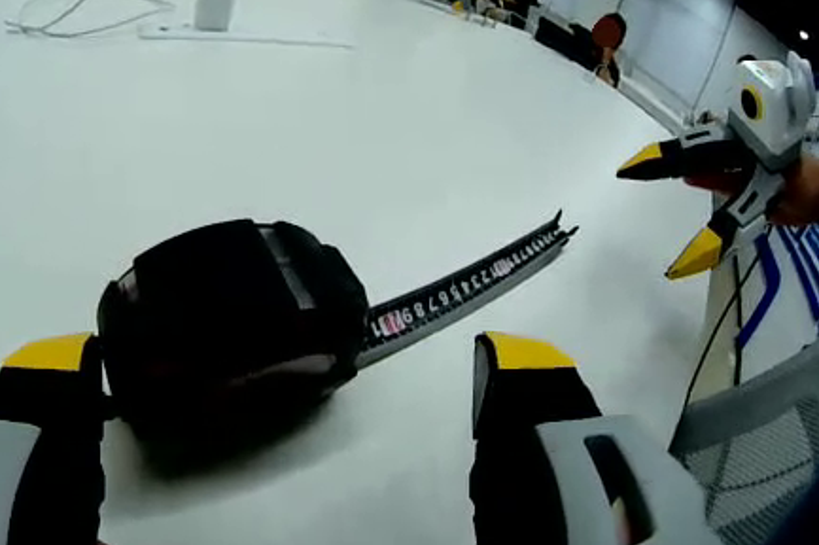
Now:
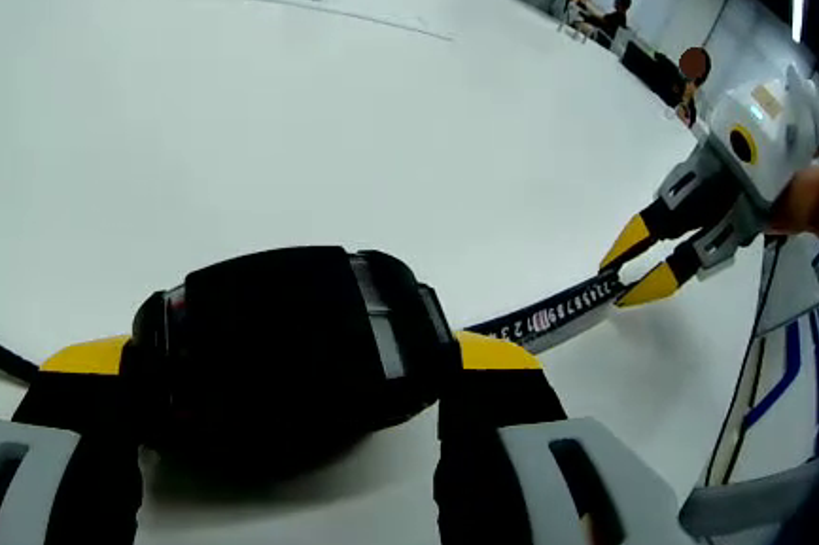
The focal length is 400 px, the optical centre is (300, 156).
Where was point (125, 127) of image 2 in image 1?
[64, 174]
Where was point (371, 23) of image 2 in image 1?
[279, 45]
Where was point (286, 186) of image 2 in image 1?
[217, 204]
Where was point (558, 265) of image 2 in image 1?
[490, 227]
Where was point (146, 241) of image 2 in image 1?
[99, 272]
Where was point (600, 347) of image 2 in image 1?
[549, 299]
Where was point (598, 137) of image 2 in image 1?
[517, 112]
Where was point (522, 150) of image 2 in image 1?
[440, 137]
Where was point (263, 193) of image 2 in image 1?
[198, 214]
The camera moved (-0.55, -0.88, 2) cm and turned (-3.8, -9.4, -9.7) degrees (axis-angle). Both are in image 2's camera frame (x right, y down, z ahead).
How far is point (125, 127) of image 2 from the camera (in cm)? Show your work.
In image 1: (64, 174)
Lens distortion: too large to triangulate
Estimated depth: about 21.5 cm
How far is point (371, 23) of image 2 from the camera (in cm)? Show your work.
In image 1: (279, 45)
Lens distortion: small
With the camera's turn undone = (279, 45) rotated by (3.8, 9.4, 9.7) degrees = (367, 18)
Parallax in y = 18 - 23 = -5 px, too small to triangulate
Estimated depth: about 45.1 cm
